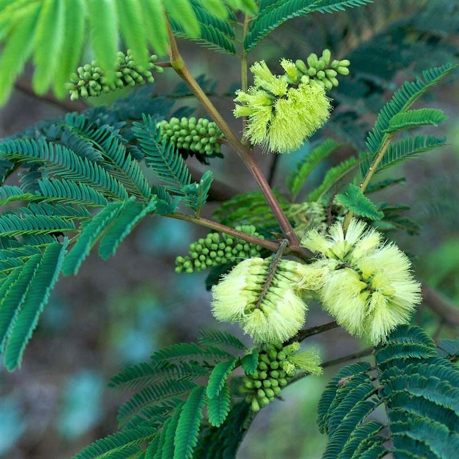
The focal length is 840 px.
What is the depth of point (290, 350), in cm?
35.2
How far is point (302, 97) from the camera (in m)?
0.338
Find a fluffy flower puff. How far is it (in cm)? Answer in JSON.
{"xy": [364, 280], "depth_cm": 34.2}
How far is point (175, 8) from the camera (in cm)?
29.6
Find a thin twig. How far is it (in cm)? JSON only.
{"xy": [226, 229], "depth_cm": 35.7}
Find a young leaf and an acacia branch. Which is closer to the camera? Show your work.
Young leaf: at (33, 304), depth ≈ 30.6 cm
Acacia branch: at (236, 147), depth ≈ 36.0 cm
Depths: 30.6 < 36.0
Closer: young leaf
